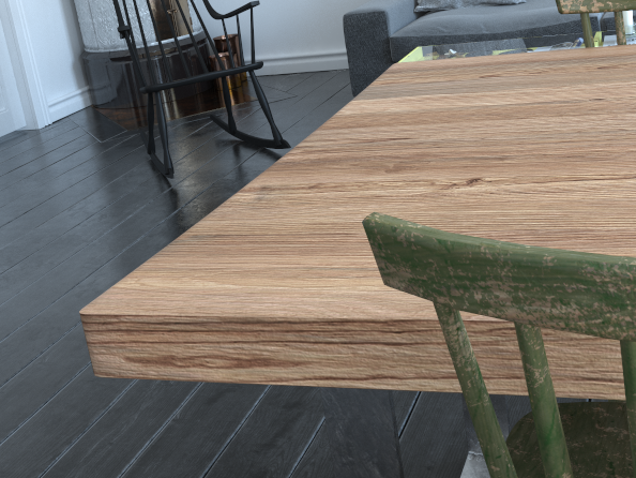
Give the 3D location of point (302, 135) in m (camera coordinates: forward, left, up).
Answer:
(4.26, 0.07, 0.47)

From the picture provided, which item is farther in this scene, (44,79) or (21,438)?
(44,79)

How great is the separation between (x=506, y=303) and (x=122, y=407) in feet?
5.64

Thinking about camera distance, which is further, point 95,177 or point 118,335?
point 95,177

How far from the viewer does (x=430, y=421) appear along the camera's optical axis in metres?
1.90

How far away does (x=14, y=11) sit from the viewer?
5.09m

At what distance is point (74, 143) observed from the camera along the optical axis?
4819 millimetres

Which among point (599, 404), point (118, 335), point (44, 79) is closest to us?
point (118, 335)

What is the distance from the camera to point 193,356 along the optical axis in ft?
2.58

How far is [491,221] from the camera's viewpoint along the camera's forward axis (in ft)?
2.88

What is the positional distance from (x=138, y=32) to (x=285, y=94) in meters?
0.94

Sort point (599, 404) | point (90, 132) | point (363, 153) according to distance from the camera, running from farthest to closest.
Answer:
point (90, 132) → point (363, 153) → point (599, 404)

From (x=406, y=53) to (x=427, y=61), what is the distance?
2703 millimetres

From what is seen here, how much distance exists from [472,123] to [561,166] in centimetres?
24

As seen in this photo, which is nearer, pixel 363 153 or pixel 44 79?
pixel 363 153

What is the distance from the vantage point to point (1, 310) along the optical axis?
282 centimetres

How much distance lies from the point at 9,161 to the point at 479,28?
235 centimetres

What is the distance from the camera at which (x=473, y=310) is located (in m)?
0.58

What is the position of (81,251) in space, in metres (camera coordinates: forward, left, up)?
(3.21, 0.79, -0.04)

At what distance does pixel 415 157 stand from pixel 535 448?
36 cm

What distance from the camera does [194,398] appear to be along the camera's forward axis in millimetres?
2143

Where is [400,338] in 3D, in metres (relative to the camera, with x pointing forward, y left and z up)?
(0.71, -0.06, -0.07)

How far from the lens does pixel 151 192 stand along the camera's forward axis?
375 cm
